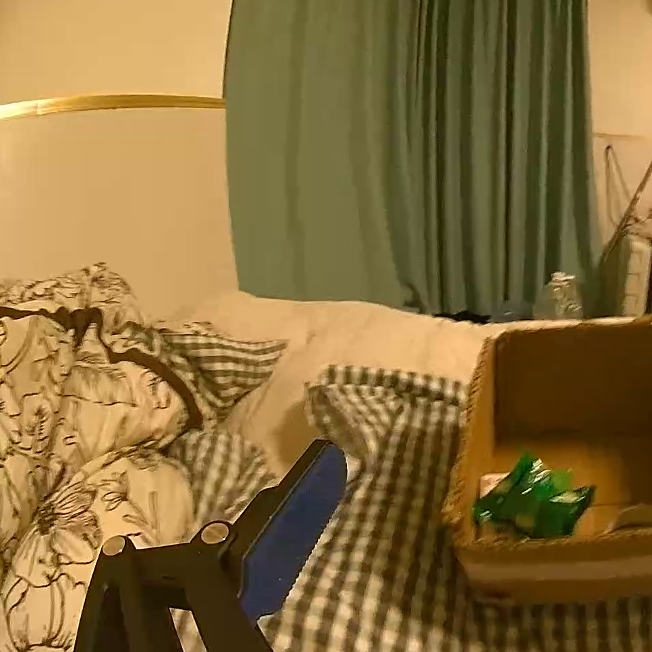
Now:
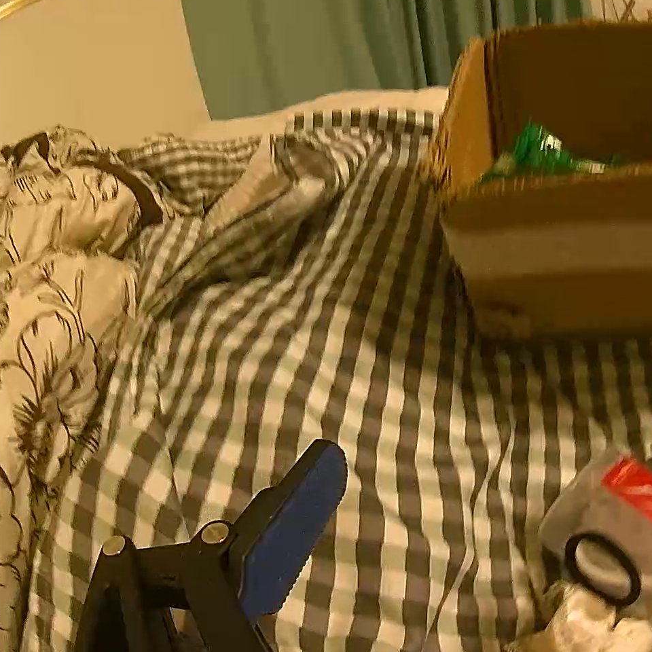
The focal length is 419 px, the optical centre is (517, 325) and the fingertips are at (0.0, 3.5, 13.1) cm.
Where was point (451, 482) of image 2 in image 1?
out of view
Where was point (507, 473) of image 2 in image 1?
out of view
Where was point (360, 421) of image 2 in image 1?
out of view
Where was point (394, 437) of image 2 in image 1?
out of view
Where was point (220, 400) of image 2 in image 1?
[290, 636]
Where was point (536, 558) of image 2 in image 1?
out of view
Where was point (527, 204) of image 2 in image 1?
[515, 554]
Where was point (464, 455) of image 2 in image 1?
out of view
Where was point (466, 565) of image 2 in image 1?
out of view
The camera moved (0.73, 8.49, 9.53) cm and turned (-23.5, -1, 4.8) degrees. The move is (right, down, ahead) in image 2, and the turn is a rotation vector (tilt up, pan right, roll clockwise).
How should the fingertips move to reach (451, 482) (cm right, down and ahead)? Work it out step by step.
In image 1: out of view, so can't triangulate
Depth ~ 17.3 cm
Right of the camera ~ -2.9 cm
Down from the camera ~ 6.9 cm
Offset = (right, down, depth) - fingertips = (-2.9, 6.9, 17.3) - (0.0, 3.5, 13.1) = (-2.9, 3.4, 4.2) cm
If I closed now, would that point be between the fingertips? no
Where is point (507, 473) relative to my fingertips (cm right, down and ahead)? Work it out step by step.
In image 1: out of view, so can't triangulate
Depth ~ 21.0 cm
Right of the camera ~ -0.5 cm
Down from the camera ~ 7.8 cm
Offset = (right, down, depth) - fingertips = (-0.5, 7.8, 21.0) - (0.0, 3.5, 13.1) = (-0.5, 4.3, 7.9) cm
If I closed now, would that point be between the fingertips? no
